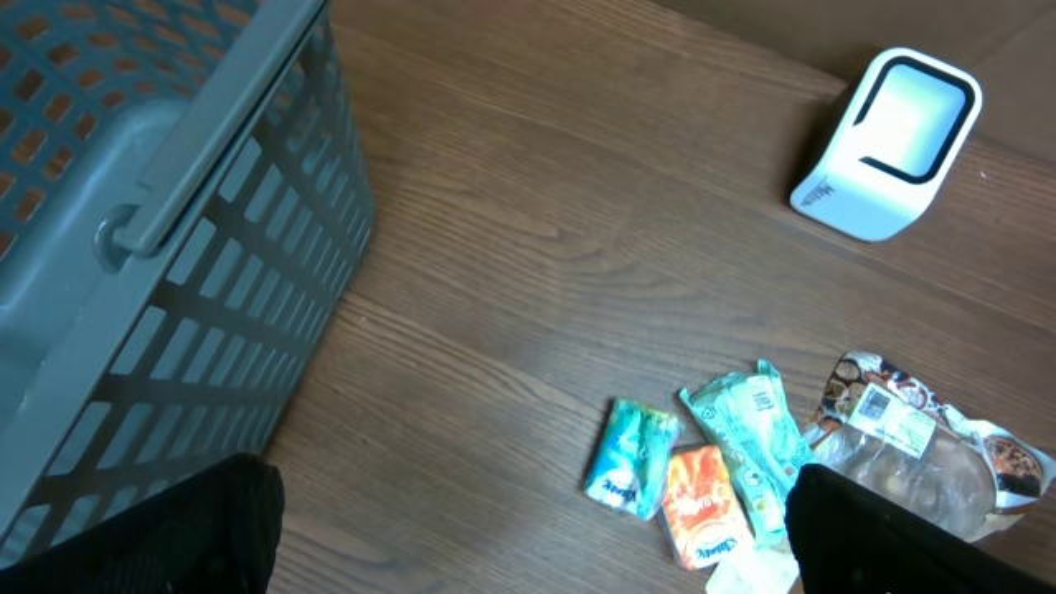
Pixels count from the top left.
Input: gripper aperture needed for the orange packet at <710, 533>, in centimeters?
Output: 5
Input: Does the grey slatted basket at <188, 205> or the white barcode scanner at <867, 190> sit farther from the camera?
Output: white barcode scanner
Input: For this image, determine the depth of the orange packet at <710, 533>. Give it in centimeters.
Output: 37
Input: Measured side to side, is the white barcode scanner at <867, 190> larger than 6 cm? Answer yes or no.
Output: yes
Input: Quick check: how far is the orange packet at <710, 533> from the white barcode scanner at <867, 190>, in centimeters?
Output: 29
